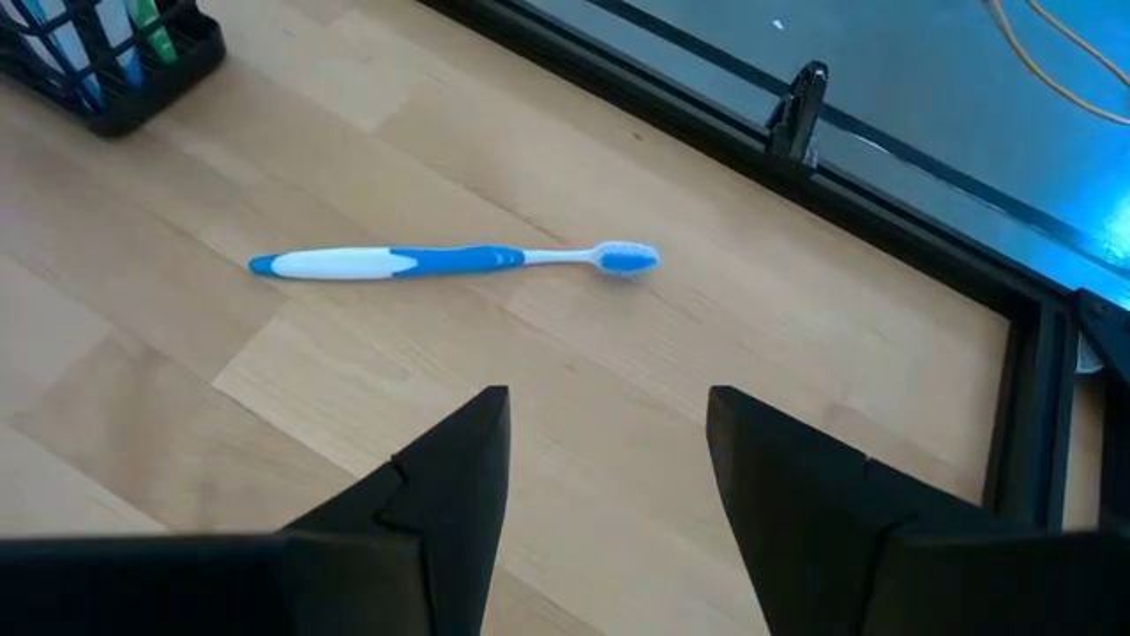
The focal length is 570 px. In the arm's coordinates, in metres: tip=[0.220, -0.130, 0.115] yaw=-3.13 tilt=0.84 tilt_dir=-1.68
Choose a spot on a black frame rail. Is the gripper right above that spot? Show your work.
Black frame rail: pixel (767, 151)
Going straight down, the gripper lands at: (542, 508)
Gap right in the picture: about 0.115 m
Gap up in the picture: about 0.183 m
Picture right, in the arm's axes = (cos(yaw), sin(yaw)) = (cos(-3.13), sin(-3.13)) = (-1.000, -0.012)
Picture up, in the arm's axes = (-sin(yaw), cos(yaw)) = (0.012, -1.000)
Move = gap right * picture right + gap up * picture up = 0.115 * (-1.000, -0.012) + 0.183 * (0.012, -1.000) = (-0.113, -0.184) m
Goal = tip + move = (0.220, -0.130) + (-0.113, -0.184) = (0.107, -0.314) m
Length of the move = sqrt((-0.113)^2 + (-0.184)^2) = 0.216 m
Lined up (within 0.02 m)? 0.216 >= 0.02, so no
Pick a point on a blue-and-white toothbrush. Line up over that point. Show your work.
Blue-and-white toothbrush: pixel (618, 257)
Going straight down, the gripper lands at: (542, 508)
Gap right in the picture: about 0.031 m
Gap up in the picture: about 0.110 m
Picture right, in the arm's axes = (cos(yaw), sin(yaw)) = (cos(-3.13), sin(-3.13)) = (-1.000, -0.012)
Picture up, in the arm's axes = (-sin(yaw), cos(yaw)) = (0.012, -1.000)
Move = gap right * picture right + gap up * picture up = 0.031 * (-1.000, -0.012) + 0.110 * (0.012, -1.000) = (-0.030, -0.110) m
Goal = tip + move = (0.220, -0.130) + (-0.030, -0.110) = (0.190, -0.240) m
Length of the move = sqrt((-0.030)^2 + (-0.110)^2) = 0.114 m
Lined up to begin with (within 0.02 m)? 0.114 >= 0.02, so no
